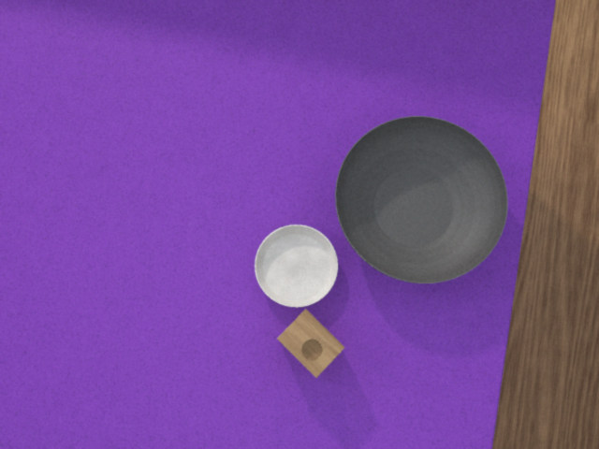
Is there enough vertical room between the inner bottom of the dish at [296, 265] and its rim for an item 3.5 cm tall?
no

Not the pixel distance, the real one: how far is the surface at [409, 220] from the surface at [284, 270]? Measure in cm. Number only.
17.0

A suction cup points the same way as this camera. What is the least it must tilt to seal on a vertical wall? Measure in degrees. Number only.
78

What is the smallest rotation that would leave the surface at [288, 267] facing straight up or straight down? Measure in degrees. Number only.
0

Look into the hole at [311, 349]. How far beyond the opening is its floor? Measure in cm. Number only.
1.0

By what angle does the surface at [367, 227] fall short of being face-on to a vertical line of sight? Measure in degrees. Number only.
29

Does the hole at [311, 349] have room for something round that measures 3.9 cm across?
no

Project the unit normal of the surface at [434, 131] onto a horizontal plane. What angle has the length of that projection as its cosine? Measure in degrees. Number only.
37

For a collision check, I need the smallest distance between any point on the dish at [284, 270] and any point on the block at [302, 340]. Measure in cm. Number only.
0.6

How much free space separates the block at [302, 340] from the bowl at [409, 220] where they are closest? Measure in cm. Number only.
8.8

